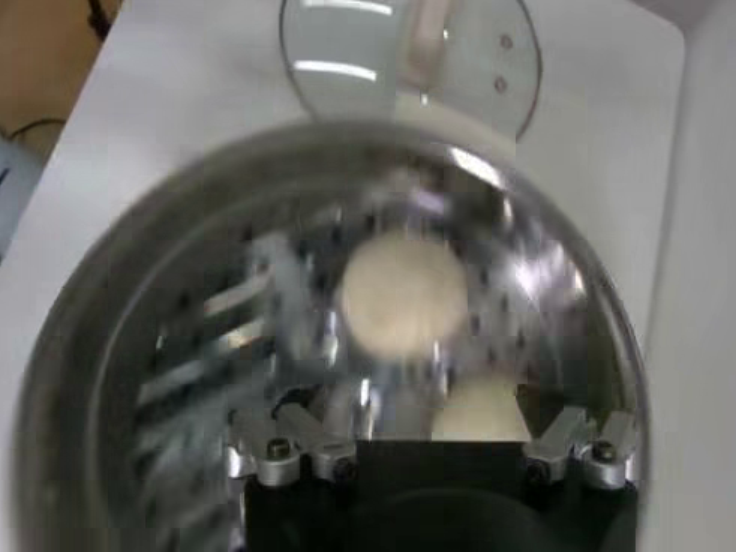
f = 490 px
<question>I want to know how far the steamer at [111, 345] is from the camera.</question>
<answer>approximately 0.254 metres</answer>
<question>which one closer to camera, pixel [15, 501] or pixel [376, 267]?</question>
<answer>pixel [15, 501]</answer>
<question>Given pixel [185, 255] and pixel [525, 59], return the one farther from the camera.</question>
<answer>pixel [525, 59]</answer>
